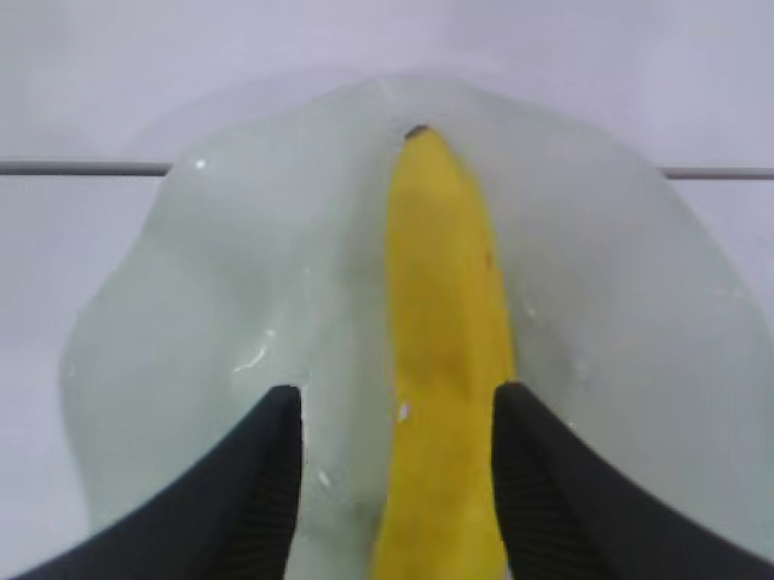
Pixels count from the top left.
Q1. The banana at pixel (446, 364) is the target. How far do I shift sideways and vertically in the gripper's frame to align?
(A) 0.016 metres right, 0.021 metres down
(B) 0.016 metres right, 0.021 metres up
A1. (A) 0.016 metres right, 0.021 metres down

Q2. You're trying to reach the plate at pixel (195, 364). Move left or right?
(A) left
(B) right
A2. (A) left

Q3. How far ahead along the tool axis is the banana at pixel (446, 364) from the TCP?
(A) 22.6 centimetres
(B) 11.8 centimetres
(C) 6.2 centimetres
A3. (C) 6.2 centimetres

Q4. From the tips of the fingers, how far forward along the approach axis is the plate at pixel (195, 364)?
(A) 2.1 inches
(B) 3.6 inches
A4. (B) 3.6 inches

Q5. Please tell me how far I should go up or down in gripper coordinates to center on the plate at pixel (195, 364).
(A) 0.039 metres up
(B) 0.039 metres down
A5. (B) 0.039 metres down

